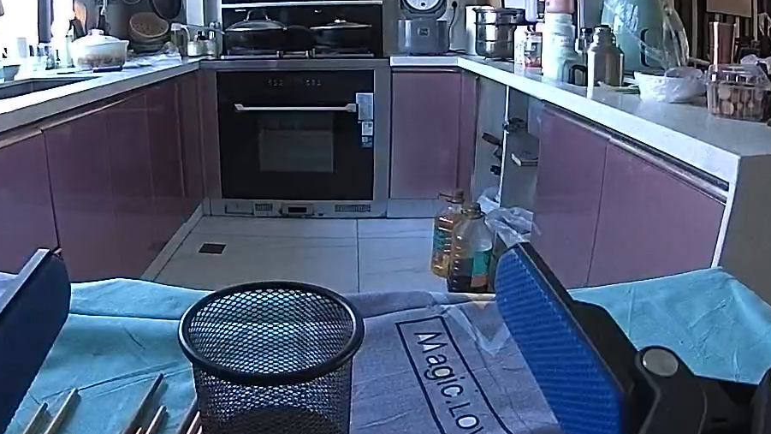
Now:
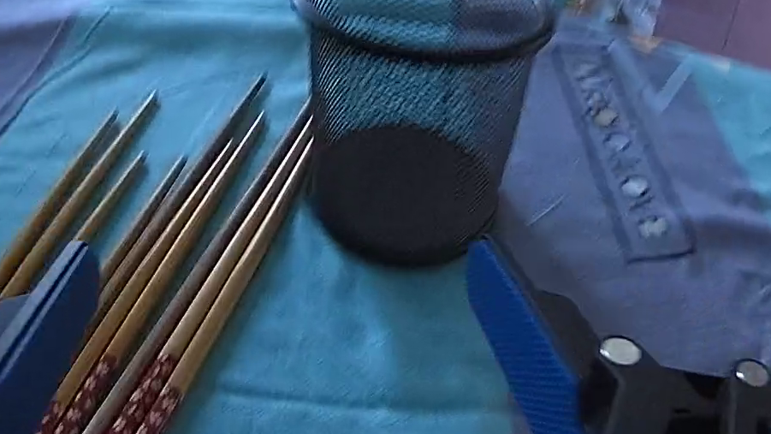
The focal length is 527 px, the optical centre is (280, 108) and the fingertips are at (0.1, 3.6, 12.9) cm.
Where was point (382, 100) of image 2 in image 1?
[244, 404]
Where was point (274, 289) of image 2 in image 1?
out of view
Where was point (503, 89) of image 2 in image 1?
[335, 386]
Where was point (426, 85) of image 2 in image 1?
[279, 392]
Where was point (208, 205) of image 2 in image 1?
out of view
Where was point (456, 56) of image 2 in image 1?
[297, 373]
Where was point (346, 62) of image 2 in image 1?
[215, 382]
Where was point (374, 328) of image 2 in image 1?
out of view
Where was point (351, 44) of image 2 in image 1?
[222, 374]
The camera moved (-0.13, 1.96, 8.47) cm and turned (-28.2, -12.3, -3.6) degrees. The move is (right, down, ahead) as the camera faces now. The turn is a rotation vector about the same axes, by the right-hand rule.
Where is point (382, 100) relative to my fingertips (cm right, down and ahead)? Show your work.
Same point in image 1: (244, 404)
Lens distortion: too large to triangulate
Depth ≈ 14.7 cm
Right of the camera = (x - centre x) × depth / focal length = (382 - 280) × 14.7 / 527 = 2.8 cm
Down from the camera = (y - centre y) × depth / focal length = (100 - 108) × 14.7 / 527 = -0.2 cm
Offset = (right, down, depth) - fingertips = (2.8, -0.2, 14.7) - (0.1, 3.6, 12.9) = (2.7, -3.8, 1.8) cm
Between the fingers? no
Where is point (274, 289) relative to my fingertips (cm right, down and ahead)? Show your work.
Same point in image 1: out of view, so can't triangulate
Depth ≈ 18.0 cm
Right of the camera ≈ -0.2 cm
Down from the camera ≈ 6.4 cm
Offset = (right, down, depth) - fingertips = (-0.2, 6.4, 18.0) - (0.1, 3.6, 12.9) = (-0.3, 2.8, 5.1) cm
Between the fingers? no
